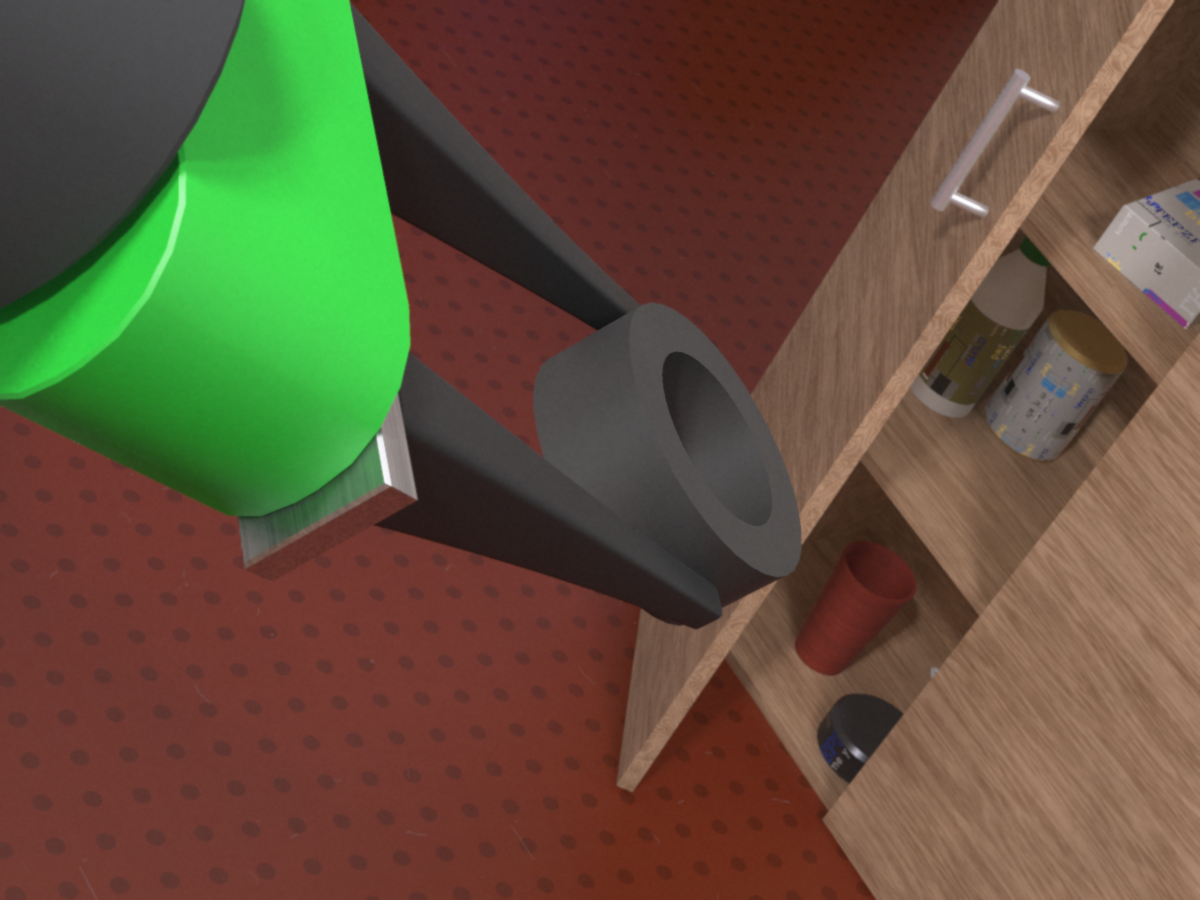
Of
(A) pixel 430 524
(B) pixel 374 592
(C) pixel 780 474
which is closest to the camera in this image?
(A) pixel 430 524

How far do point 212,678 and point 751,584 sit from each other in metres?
1.356

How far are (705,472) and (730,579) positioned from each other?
34 mm

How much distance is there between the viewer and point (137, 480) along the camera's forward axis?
179.2cm

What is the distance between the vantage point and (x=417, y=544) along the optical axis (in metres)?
1.877

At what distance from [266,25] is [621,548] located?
9.5 cm

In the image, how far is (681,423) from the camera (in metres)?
0.389

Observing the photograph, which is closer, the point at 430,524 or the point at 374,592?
the point at 430,524

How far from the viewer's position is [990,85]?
5.140ft

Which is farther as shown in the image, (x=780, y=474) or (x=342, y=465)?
(x=780, y=474)

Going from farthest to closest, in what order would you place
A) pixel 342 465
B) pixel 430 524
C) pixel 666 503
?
pixel 666 503
pixel 430 524
pixel 342 465

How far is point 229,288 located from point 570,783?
1.530m

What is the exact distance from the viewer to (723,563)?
1.166 ft

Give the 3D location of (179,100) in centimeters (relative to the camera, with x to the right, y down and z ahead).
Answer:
(-4.5, -3.7, 24.0)

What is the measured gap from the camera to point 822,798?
6.100 ft

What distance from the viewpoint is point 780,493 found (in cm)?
38.4

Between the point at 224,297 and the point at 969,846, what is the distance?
153.8 cm

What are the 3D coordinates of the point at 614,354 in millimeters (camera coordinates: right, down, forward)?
(2, -15, 358)

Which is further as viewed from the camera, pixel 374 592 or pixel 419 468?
pixel 374 592

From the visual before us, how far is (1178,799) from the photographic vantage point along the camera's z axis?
5.134ft

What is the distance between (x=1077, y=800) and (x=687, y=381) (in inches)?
51.95

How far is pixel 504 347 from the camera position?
6.982 ft

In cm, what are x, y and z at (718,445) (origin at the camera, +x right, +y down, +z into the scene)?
(2.0, -0.1, 38.8)
